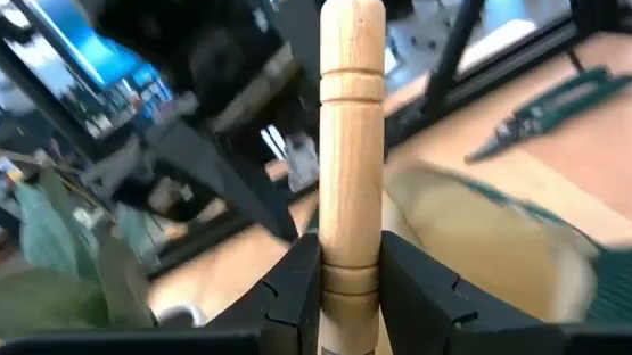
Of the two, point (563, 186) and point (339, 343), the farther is point (563, 186).
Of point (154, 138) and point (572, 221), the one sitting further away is point (572, 221).
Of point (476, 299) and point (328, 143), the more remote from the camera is point (328, 143).
